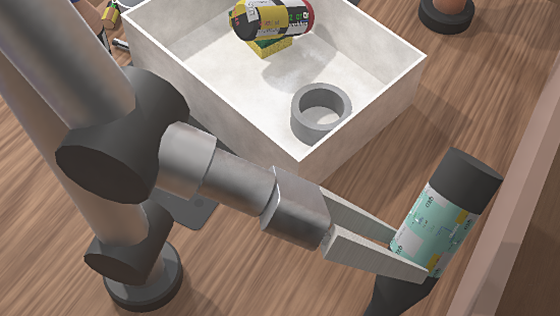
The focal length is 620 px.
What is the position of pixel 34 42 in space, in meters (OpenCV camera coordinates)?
(-0.173, -0.082, 0.455)

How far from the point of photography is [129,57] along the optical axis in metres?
1.136

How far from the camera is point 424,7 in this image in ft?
3.889

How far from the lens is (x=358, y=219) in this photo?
62.6 cm

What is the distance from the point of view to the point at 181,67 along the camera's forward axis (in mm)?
970

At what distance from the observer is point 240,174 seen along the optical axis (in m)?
0.545

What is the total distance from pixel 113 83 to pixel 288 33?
2.015 feet

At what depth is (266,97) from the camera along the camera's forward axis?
42.72 inches

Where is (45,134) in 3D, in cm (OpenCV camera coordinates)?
(-21.1, -2.1, 57.7)

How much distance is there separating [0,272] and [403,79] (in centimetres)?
66.1

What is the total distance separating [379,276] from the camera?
0.609 metres

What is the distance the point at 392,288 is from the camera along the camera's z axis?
0.595 m

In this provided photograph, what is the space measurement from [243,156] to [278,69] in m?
0.206

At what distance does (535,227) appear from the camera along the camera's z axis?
177.0 centimetres

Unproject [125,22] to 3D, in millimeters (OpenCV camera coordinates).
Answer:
(-248, -218, 1028)
